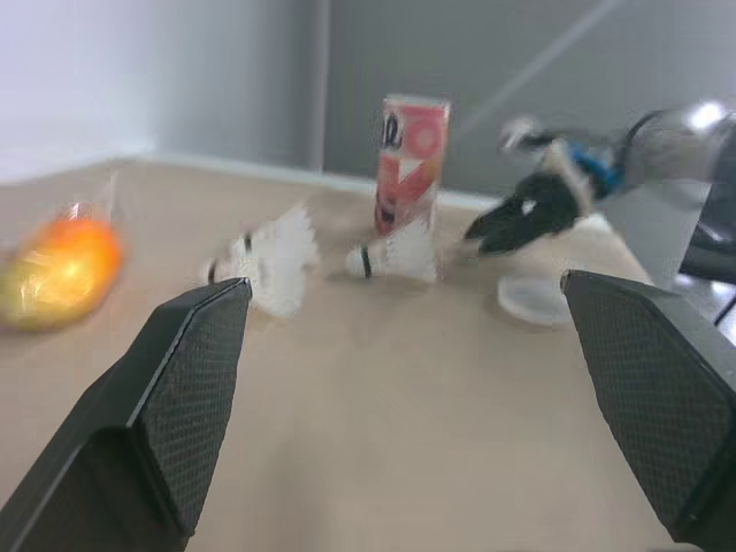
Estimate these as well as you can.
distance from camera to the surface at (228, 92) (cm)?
Approximately 88.8cm
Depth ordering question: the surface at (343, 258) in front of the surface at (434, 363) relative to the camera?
No
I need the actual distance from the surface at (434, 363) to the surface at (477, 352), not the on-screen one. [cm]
Approximately 3.6cm
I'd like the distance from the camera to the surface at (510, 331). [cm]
Approximately 33.8cm
